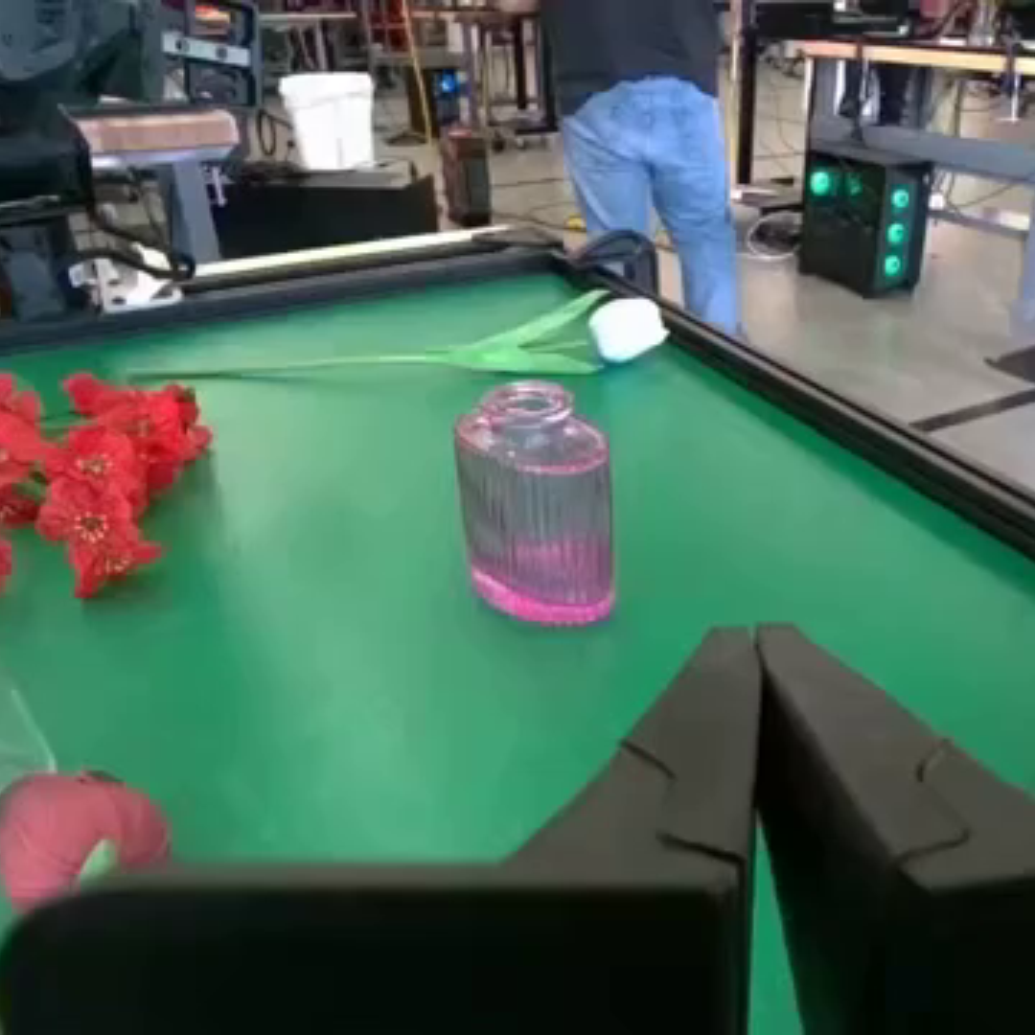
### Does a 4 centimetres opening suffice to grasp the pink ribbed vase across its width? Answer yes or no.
no

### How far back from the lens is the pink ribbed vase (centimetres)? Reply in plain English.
The camera sees the pink ribbed vase at a depth of 33.6 centimetres.

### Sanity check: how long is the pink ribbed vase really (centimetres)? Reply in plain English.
The longest side of the pink ribbed vase is approximately 9.1 centimetres.

